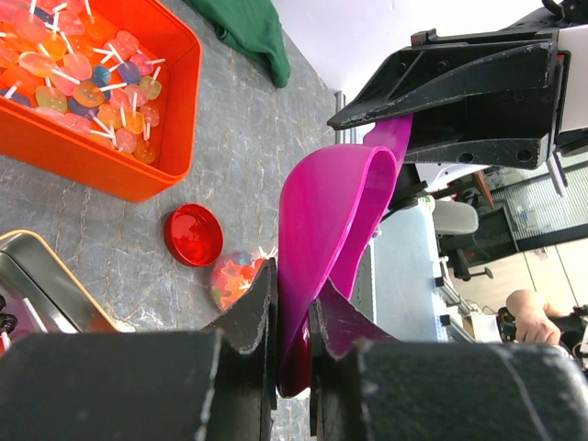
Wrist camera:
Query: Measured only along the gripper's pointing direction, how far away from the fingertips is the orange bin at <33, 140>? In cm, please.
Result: About 11.6 centimeters along the axis.
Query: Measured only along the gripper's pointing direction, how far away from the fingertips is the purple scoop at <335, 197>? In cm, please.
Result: About 0.5 centimeters along the axis.
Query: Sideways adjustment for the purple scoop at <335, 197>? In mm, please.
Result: Best guess: 14 millimeters right.
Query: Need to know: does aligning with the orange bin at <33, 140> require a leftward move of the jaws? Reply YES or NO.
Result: YES
